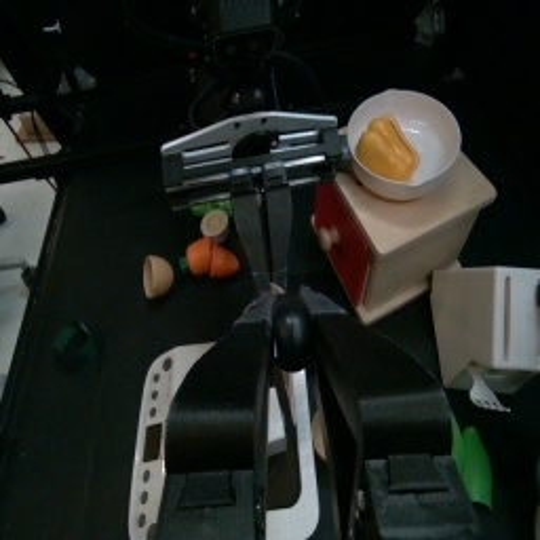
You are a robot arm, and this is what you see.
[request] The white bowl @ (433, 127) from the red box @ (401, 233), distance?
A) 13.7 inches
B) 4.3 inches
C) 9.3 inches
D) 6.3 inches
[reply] B
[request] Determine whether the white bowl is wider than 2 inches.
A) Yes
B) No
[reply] A
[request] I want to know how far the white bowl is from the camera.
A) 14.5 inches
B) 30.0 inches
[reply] A
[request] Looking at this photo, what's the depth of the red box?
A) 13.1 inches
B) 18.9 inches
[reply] A
